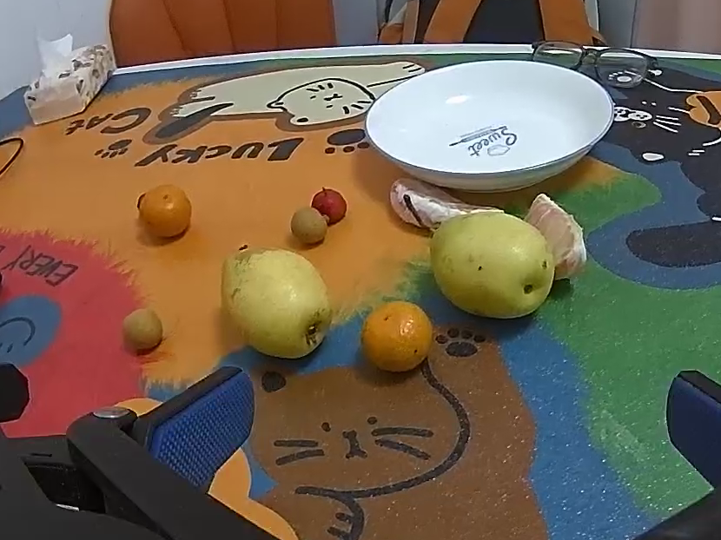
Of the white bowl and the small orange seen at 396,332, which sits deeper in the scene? white bowl
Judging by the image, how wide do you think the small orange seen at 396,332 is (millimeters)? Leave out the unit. 39
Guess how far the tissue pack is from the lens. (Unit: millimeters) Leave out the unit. 737
